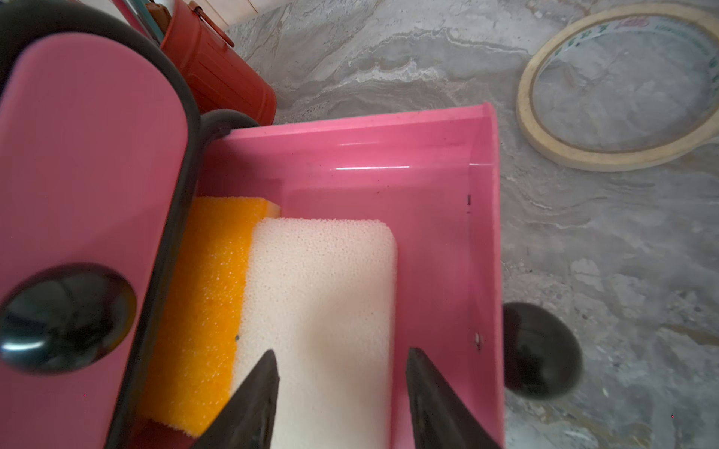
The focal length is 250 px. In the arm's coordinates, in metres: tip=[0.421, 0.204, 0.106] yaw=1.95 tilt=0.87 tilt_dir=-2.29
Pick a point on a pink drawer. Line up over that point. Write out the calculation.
Pink drawer: pixel (389, 155)
Going straight down, the gripper lands at: (355, 360)
Gap right in the image ~ 0.014 m
Gap up in the image ~ 0.089 m
Image right, in the arm's axes = (cos(yaw), sin(yaw)) = (cos(1.95), sin(1.95)) = (-0.370, 0.929)
Image up, in the arm's axes = (-sin(yaw), cos(yaw)) = (-0.929, -0.370)
Move = gap right * image right + gap up * image up = 0.014 * (-0.370, 0.929) + 0.089 * (-0.929, -0.370) = (-0.088, -0.020) m
Goal = tip + move = (0.421, 0.204) + (-0.088, -0.020) = (0.333, 0.184) m
Length of the move = sqrt((-0.088)**2 + (-0.020)**2) = 0.090 m
Lined up already (within 0.02 m)? 0.090 >= 0.02, so no
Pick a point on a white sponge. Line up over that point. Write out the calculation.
White sponge: pixel (318, 295)
Going straight down, the gripper lands at: (355, 360)
Gap right in the image ~ -0.014 m
Gap up in the image ~ 0.024 m
Image right, in the arm's axes = (cos(yaw), sin(yaw)) = (cos(1.95), sin(1.95)) = (-0.370, 0.929)
Image up, in the arm's axes = (-sin(yaw), cos(yaw)) = (-0.929, -0.370)
Move = gap right * image right + gap up * image up = -0.014 * (-0.370, 0.929) + 0.024 * (-0.929, -0.370) = (-0.017, -0.022) m
Goal = tip + move = (0.421, 0.204) + (-0.017, -0.022) = (0.404, 0.182) m
Length of the move = sqrt((-0.017)**2 + (-0.022)**2) = 0.028 m
Lined up already (within 0.02 m)? 0.028 >= 0.02, so no
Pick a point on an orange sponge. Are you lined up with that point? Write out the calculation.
Orange sponge: pixel (209, 302)
Going straight down, the gripper lands at: (355, 360)
Gap right in the image ~ -0.079 m
Gap up in the image ~ 0.021 m
Image right, in the arm's axes = (cos(yaw), sin(yaw)) = (cos(1.95), sin(1.95)) = (-0.370, 0.929)
Image up, in the arm's axes = (-sin(yaw), cos(yaw)) = (-0.929, -0.370)
Move = gap right * image right + gap up * image up = -0.079 * (-0.370, 0.929) + 0.021 * (-0.929, -0.370) = (0.010, -0.081) m
Goal = tip + move = (0.421, 0.204) + (0.010, -0.081) = (0.431, 0.123) m
Length of the move = sqrt(0.010**2 + (-0.081)**2) = 0.082 m
Lined up (within 0.02 m)? 0.082 >= 0.02, so no
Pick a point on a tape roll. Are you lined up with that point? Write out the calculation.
Tape roll: pixel (622, 85)
Going straight down, the gripper lands at: (355, 360)
Gap right in the image ~ 0.134 m
Gap up in the image ~ 0.137 m
Image right, in the arm's axes = (cos(yaw), sin(yaw)) = (cos(1.95), sin(1.95)) = (-0.370, 0.929)
Image up, in the arm's axes = (-sin(yaw), cos(yaw)) = (-0.929, -0.370)
Move = gap right * image right + gap up * image up = 0.134 * (-0.370, 0.929) + 0.137 * (-0.929, -0.370) = (-0.177, 0.074) m
Goal = tip + move = (0.421, 0.204) + (-0.177, 0.074) = (0.244, 0.278) m
Length of the move = sqrt((-0.177)**2 + 0.074**2) = 0.192 m
Lined up (within 0.02 m)? 0.192 >= 0.02, so no
